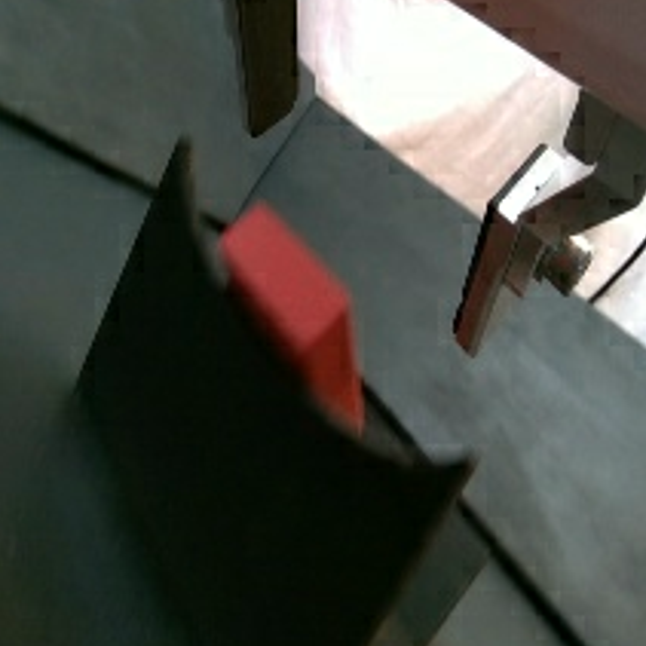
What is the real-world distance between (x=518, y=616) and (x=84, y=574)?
229mm

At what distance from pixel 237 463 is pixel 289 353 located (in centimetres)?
2.7

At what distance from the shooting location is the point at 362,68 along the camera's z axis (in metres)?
0.664

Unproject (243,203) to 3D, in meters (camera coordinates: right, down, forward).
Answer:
(-0.079, -0.090, 0.479)

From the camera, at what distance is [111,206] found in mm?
324

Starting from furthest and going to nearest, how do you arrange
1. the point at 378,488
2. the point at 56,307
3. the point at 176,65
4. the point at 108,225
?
the point at 176,65, the point at 108,225, the point at 56,307, the point at 378,488

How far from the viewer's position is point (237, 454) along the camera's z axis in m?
0.126

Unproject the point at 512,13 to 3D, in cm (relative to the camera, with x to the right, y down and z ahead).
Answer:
(3.1, -3.8, 7.6)

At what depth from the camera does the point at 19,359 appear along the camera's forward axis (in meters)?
0.160

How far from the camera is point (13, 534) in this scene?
116 millimetres

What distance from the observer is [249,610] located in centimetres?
11.8

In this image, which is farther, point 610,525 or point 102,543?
point 610,525

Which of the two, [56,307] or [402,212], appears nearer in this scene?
[56,307]

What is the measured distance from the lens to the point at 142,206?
36.8 cm

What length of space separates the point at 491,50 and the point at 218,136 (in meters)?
0.335

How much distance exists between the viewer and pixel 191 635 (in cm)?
12.8

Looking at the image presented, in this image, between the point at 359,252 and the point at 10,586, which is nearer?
the point at 10,586

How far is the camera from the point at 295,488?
0.115 metres

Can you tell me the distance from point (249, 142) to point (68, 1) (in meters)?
0.190

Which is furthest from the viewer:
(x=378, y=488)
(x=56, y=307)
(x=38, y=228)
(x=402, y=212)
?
(x=402, y=212)

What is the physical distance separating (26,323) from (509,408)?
0.303 meters

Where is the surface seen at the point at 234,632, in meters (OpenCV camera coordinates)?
(-0.022, 0.057, 0.120)

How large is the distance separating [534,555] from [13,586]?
0.279 metres
